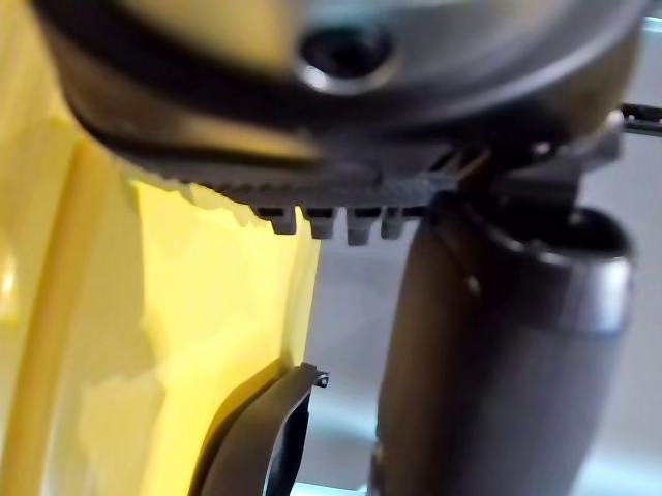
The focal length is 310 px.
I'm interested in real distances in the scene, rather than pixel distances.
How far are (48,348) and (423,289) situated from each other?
3.76 inches

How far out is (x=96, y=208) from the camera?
87 millimetres

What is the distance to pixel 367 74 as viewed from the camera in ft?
0.15

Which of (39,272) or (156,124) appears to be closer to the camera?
(156,124)

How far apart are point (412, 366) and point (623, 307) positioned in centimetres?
3.6

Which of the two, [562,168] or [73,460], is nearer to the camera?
[562,168]

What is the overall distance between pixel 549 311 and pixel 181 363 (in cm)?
14.9

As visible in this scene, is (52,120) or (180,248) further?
(180,248)

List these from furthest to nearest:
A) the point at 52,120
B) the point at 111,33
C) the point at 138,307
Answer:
the point at 138,307
the point at 52,120
the point at 111,33

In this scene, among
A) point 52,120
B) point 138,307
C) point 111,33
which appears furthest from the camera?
point 138,307

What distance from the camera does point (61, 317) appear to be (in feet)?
0.27

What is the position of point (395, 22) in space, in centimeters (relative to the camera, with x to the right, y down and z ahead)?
(0.6, -3.1, 3.9)

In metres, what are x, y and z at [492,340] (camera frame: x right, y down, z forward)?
(0.024, 0.012, 0.050)

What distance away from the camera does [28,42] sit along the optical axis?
62 mm

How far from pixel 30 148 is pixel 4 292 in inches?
1.29

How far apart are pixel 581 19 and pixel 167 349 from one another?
157mm

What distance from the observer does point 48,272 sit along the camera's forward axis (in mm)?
76

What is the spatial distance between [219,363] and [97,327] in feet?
0.32

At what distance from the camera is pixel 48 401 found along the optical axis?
8.1 centimetres

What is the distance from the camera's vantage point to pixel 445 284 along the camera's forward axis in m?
0.06

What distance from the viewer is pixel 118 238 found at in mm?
96

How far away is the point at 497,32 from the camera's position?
4.1cm

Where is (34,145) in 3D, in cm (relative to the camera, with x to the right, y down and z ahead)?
(-7.0, -2.7, 6.8)
